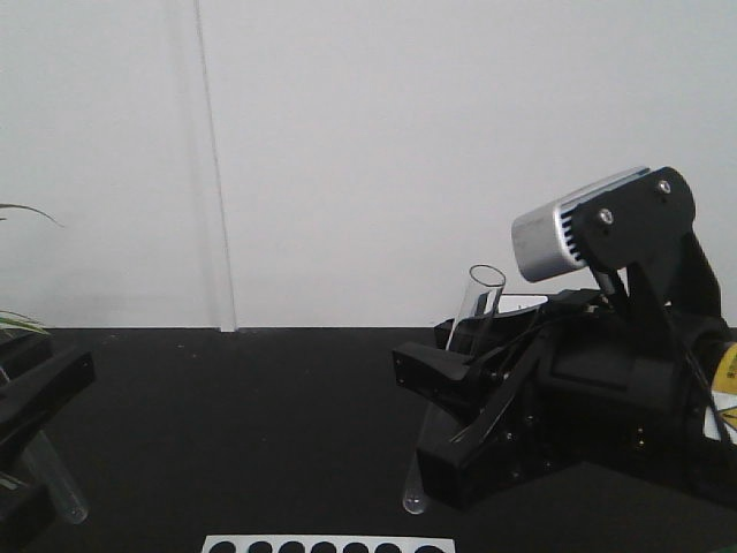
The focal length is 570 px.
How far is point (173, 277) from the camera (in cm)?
97.2
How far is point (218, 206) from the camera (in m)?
0.902
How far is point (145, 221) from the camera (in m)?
0.933
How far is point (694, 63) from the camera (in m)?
0.823
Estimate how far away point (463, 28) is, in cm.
80.6
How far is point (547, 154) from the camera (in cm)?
88.1
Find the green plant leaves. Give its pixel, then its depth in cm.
(9, 322), 56.0 cm
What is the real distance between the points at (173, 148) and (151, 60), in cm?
12.8
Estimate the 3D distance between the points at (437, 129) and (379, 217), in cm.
16.6
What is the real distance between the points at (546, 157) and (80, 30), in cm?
71.0
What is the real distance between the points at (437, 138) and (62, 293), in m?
0.690
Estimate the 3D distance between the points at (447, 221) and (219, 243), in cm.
37.3
